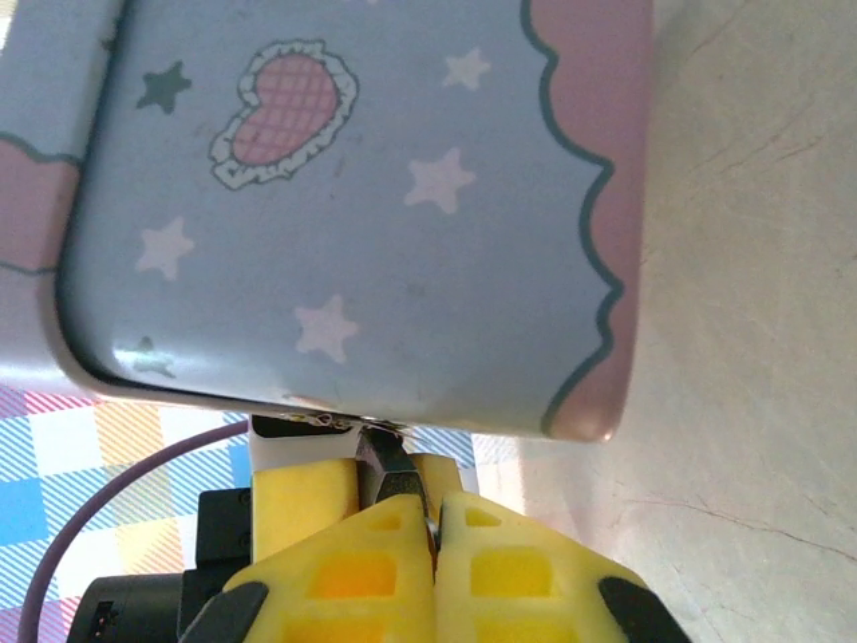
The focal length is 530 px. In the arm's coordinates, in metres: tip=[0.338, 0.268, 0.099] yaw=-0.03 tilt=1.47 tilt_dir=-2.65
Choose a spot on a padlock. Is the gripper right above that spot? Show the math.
Padlock: at (382, 462)
Where the gripper would land: right of the picture
Offset right in the picture ≈ -0.018 m
Offset up in the picture ≈ -0.015 m
Picture right, in the arm's axes = (cos(yaw), sin(yaw)) = (cos(-0.03), sin(-0.03)) = (1.000, -0.030)
Picture up, in the arm's axes = (-sin(yaw), cos(yaw)) = (0.030, 1.000)
Move = offset right × picture right + offset up × picture up = -0.018 × (1.000, -0.030) + (-0.015) × (0.030, 1.000) = (-0.018, -0.014) m
Target = tip + move = (0.338, 0.268) + (-0.018, -0.014) = (0.320, 0.254) m
Length of the move = √((-0.018)² + (-0.014)²) = 0.023 m
Lined up (within 0.02 m)? 0.023 ≥ 0.02, so no
